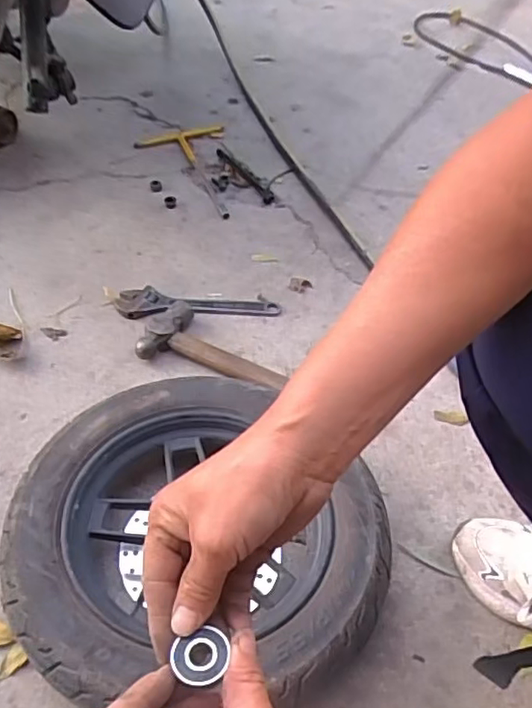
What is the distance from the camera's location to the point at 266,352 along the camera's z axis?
85.1cm

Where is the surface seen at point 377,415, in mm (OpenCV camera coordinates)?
(59, 34, 316)

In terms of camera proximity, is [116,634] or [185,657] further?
[116,634]

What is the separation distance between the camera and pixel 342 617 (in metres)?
0.505

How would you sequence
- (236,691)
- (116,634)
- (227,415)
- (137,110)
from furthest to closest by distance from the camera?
(137,110) > (227,415) > (116,634) > (236,691)

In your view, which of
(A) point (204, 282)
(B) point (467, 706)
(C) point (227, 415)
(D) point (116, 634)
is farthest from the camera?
(A) point (204, 282)

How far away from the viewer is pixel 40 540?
0.537 meters

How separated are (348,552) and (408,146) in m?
0.875

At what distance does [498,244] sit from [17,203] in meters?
0.898

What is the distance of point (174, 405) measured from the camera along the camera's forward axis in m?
0.669

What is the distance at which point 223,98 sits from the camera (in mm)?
1279

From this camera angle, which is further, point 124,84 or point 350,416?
point 124,84

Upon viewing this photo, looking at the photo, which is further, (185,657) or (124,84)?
(124,84)

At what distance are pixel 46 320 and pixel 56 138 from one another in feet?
1.476

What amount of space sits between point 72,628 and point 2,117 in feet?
3.038

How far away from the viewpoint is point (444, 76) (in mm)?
1433

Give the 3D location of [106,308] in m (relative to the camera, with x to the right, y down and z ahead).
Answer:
(-0.234, -0.064, 0.881)

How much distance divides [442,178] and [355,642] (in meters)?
0.391

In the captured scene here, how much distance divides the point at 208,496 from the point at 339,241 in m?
0.790

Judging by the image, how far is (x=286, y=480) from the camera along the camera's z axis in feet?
0.954

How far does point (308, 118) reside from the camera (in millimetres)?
1264

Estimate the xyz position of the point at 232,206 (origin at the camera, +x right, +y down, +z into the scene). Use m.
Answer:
(-0.059, -0.247, 1.063)

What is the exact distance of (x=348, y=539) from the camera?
1.856ft
